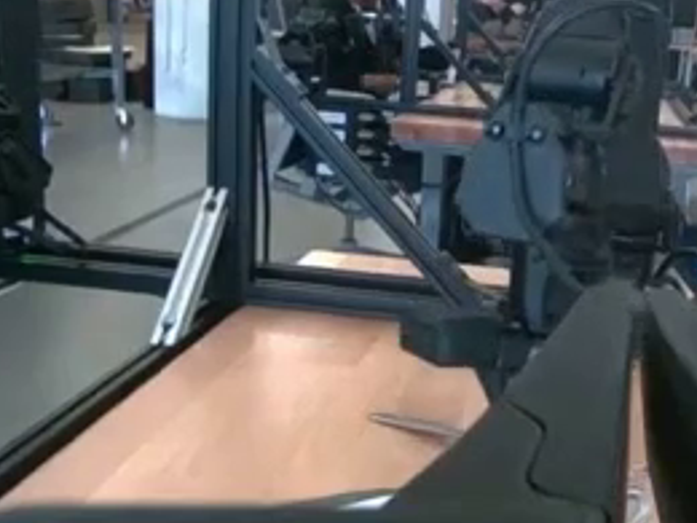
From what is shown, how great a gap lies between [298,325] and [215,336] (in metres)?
0.07

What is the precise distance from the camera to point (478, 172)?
481 mm

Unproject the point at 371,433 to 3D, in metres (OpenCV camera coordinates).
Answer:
(0.019, 0.118, 0.624)

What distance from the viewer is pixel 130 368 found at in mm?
723

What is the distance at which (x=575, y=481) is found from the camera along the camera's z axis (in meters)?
0.06

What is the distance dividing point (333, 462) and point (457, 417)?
10.3 cm

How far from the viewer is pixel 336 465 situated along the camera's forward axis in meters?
0.58

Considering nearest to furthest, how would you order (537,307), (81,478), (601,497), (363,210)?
(601,497)
(537,307)
(81,478)
(363,210)

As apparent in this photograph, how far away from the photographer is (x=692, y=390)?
77 millimetres

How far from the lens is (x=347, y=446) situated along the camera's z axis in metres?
0.60

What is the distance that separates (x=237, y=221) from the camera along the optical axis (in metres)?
0.86

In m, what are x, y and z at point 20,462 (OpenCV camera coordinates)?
(-0.190, 0.118, 0.587)

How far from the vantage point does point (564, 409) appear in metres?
0.07

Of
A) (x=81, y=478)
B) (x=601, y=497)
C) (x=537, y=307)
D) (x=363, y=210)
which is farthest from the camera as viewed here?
(x=363, y=210)

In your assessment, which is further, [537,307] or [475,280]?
[475,280]

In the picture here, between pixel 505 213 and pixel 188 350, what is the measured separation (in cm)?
37.3

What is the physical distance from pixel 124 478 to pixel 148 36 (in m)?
4.72

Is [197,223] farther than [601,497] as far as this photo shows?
Yes

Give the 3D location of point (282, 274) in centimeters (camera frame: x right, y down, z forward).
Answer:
(-6.0, 1.2, 90.9)

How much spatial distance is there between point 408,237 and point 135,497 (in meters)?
0.36

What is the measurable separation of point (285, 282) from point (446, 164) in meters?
1.30

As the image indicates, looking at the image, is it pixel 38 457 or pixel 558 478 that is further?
pixel 38 457

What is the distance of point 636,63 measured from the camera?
19.94 inches
